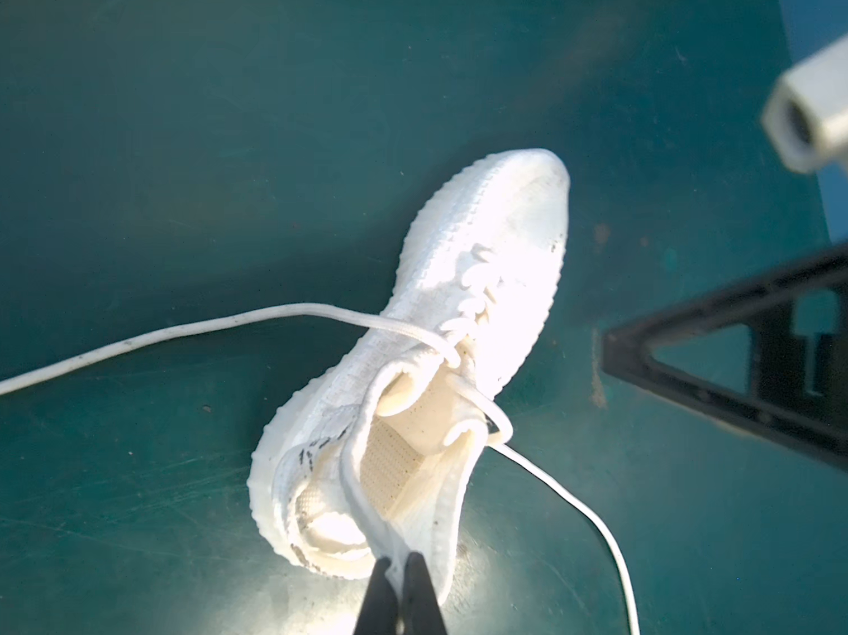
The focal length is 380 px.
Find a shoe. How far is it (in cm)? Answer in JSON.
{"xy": [319, 491], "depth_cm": 14.6}
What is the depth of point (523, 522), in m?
0.231
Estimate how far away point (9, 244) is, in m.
0.153
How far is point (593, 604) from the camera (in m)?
0.247
